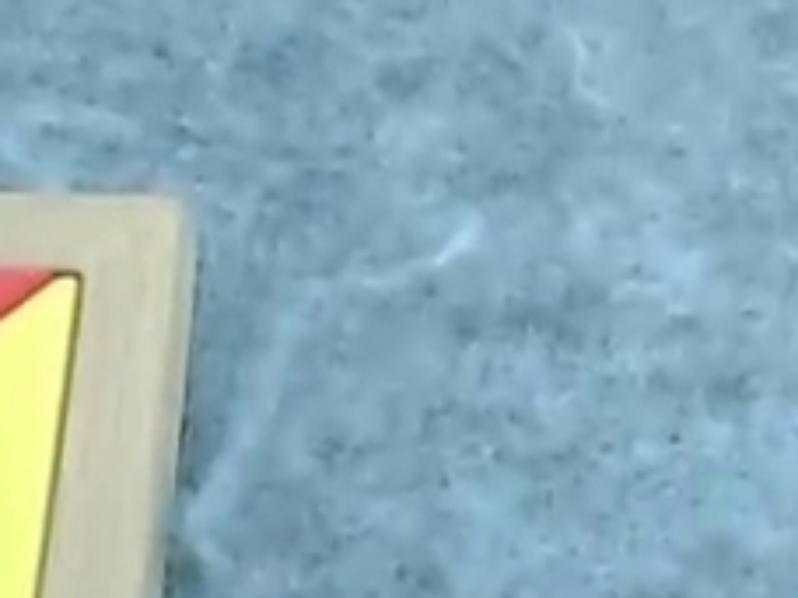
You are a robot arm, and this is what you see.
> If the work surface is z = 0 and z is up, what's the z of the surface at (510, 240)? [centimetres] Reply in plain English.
It's 0.0 centimeters up.
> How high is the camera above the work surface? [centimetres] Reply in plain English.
It's 15.4 centimeters up.
